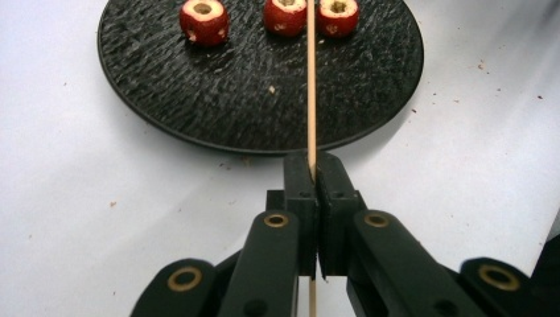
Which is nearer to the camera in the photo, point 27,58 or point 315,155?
point 315,155

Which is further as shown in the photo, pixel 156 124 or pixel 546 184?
pixel 546 184

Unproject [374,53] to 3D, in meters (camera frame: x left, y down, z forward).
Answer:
(-0.063, -0.071, 0.193)

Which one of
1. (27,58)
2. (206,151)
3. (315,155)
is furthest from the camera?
(27,58)

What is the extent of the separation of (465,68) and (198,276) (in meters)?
0.24

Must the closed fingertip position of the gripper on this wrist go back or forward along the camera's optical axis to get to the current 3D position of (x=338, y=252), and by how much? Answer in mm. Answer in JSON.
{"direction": "back", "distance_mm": 35}

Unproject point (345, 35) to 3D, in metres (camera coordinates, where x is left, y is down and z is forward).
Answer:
(-0.046, -0.087, 0.200)

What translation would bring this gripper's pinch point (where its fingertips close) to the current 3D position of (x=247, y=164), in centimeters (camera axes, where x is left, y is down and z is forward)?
(2.8, -0.4, 4.8)

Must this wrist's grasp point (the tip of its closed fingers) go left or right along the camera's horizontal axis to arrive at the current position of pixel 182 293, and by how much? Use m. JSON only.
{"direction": "left", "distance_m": 0.028}

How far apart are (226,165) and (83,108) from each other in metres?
0.10

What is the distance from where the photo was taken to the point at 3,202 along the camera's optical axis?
142mm

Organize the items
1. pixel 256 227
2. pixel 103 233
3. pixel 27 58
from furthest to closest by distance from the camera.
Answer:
pixel 27 58 > pixel 103 233 > pixel 256 227

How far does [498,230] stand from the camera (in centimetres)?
15.3

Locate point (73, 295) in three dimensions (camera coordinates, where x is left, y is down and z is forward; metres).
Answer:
(0.091, 0.060, 0.125)

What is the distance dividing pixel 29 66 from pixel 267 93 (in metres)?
0.16

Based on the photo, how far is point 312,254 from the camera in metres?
0.08

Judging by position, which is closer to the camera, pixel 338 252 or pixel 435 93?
pixel 338 252

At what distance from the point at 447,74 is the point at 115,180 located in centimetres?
22.9

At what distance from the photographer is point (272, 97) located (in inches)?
6.78

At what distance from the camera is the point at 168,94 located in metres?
0.16

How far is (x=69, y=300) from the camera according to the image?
0.406 ft

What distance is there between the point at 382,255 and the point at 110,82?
0.521 feet

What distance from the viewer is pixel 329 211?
0.08 meters

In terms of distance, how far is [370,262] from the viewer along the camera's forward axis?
0.06 meters

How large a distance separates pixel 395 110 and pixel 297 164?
0.297ft

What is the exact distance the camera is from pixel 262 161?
163mm

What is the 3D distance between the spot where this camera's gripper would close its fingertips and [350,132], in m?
0.05
